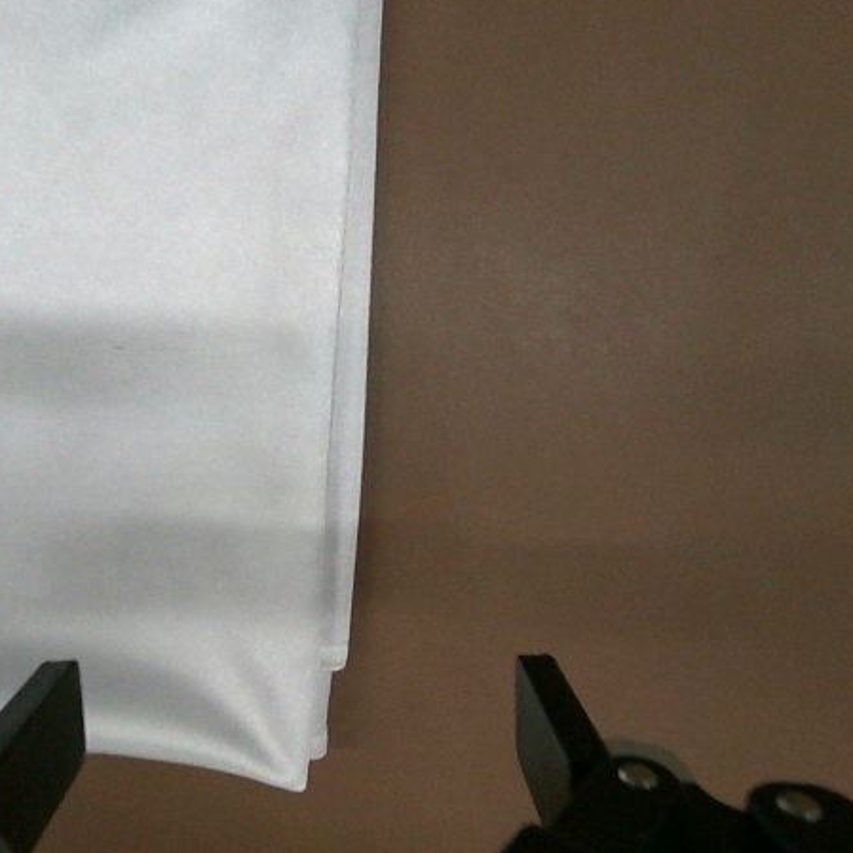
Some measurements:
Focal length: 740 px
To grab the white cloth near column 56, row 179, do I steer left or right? Measured against the claw, the white cloth near column 56, row 179 lies left.
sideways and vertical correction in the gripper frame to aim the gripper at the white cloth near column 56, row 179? To center the white cloth near column 56, row 179 on the tool axis, the gripper moves 95 mm to the left and 127 mm up.
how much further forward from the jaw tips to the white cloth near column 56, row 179 The axial distance from the jaws to the white cloth near column 56, row 179 is 117 mm.
